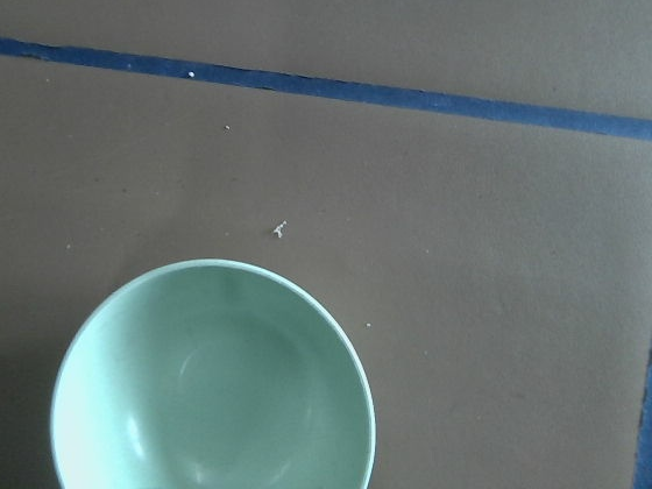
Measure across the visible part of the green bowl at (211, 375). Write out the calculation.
Physical size ≈ 12.7 cm
Edges: (58, 374), (363, 374)
Size in the image = 363 - 58 = 305 px
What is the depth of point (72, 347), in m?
0.226
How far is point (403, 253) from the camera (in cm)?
27.1
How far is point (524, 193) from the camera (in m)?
0.266
